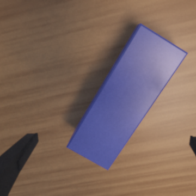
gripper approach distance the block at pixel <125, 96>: 58 mm.
